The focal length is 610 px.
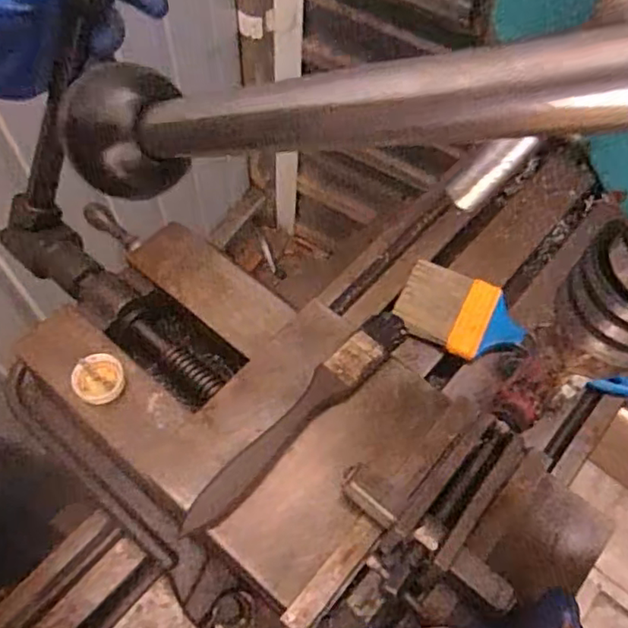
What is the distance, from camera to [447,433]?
13.71 inches

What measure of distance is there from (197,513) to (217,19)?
3.526 feet

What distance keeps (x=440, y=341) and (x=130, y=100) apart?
39.9 cm

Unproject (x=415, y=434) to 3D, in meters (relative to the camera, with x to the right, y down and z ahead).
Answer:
(0.059, 0.070, 0.351)

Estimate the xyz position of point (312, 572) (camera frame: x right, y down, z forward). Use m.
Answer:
(-0.001, 0.135, 0.313)

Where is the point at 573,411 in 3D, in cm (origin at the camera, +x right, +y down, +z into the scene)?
(20.6, 7.7, 48.3)

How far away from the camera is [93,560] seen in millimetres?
413

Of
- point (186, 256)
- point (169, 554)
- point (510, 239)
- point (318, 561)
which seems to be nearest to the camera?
point (318, 561)

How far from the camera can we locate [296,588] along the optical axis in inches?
12.16

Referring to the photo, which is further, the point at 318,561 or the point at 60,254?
the point at 60,254

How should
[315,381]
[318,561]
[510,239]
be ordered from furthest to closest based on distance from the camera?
[510,239]
[315,381]
[318,561]

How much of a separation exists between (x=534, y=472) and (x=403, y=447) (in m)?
0.072

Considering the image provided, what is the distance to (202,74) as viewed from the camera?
124.0cm

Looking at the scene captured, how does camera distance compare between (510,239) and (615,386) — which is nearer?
(615,386)

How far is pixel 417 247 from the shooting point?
0.554 metres

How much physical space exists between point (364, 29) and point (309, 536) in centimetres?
98.4

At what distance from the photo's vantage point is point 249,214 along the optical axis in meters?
1.606

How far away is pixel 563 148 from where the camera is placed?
0.600m

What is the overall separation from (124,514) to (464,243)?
1.215 ft

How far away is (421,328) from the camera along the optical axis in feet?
1.638

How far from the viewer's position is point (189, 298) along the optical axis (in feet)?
1.451

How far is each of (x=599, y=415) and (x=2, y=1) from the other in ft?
1.645

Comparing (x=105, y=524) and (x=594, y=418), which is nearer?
(x=105, y=524)
